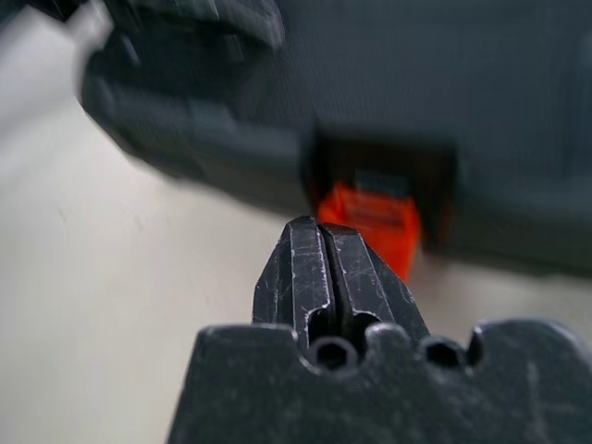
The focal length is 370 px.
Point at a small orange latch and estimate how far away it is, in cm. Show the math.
Pixel: (387, 221)
Endpoints: (334, 187), (417, 245)
Size in the image = sqrt((417 - 334)^2 + (245 - 187)^2) = 101 px
Real size: about 2.9 cm
Depth = focal length * real size / size in the image = 370 * 2.9 / 101 = 10.6 cm
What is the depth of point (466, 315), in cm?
12.2
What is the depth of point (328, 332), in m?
0.065
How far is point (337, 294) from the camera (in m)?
0.069
